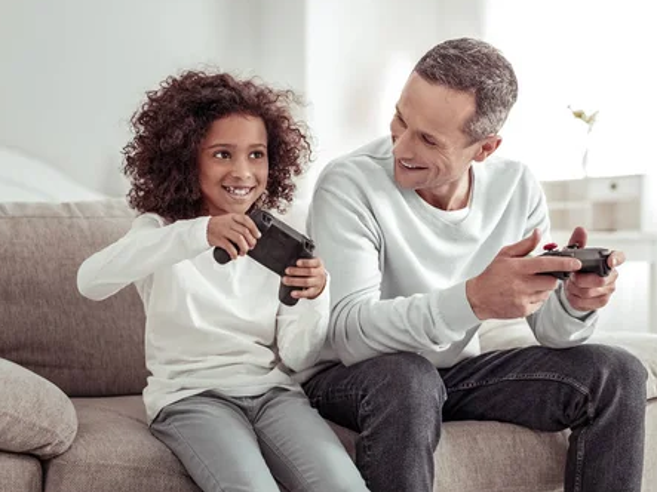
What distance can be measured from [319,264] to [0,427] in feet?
1.65

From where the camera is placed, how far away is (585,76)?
12.8 feet

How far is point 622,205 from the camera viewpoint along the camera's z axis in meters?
3.62

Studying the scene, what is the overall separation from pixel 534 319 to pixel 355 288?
13.7 inches

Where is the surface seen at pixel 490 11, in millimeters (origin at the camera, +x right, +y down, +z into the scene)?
(696, -1012, 4289)

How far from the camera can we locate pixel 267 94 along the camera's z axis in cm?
184

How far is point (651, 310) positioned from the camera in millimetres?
3427

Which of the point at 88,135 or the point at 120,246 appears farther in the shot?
the point at 88,135

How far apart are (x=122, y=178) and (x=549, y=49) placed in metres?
1.78

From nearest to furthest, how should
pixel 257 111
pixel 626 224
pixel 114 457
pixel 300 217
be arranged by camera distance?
pixel 114 457, pixel 257 111, pixel 300 217, pixel 626 224

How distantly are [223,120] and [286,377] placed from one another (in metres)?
0.46

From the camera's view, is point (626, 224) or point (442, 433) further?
point (626, 224)

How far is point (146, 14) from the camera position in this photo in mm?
3843

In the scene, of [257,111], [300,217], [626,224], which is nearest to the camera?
[257,111]

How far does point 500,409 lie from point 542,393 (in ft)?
0.26

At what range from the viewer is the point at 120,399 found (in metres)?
1.91

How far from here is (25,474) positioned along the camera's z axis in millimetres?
1407

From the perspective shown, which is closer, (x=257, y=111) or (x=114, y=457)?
(x=114, y=457)

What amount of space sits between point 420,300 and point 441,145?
28 centimetres

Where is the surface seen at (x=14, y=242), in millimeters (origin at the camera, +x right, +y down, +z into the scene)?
(-603, -7, 1933)

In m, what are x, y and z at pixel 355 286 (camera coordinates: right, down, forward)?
(0.04, 0.07, 1.60)

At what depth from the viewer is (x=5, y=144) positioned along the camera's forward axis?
11.4ft

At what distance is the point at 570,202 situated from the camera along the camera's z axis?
377 centimetres
